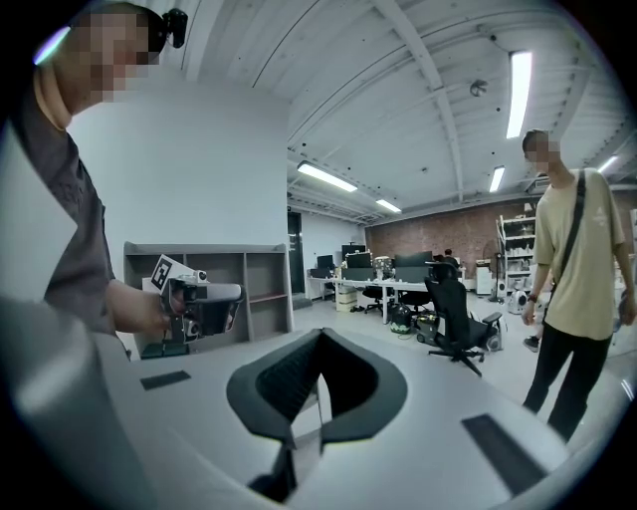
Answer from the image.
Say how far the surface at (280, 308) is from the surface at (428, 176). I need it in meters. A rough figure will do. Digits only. 3.7
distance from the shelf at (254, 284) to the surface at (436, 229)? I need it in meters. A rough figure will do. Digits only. 5.3
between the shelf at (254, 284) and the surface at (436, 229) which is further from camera surface at (436, 229)
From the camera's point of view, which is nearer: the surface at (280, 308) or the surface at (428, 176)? surface at (280, 308)
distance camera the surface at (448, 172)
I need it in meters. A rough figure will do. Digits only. 2.4
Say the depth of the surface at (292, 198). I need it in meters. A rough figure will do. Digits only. 3.8
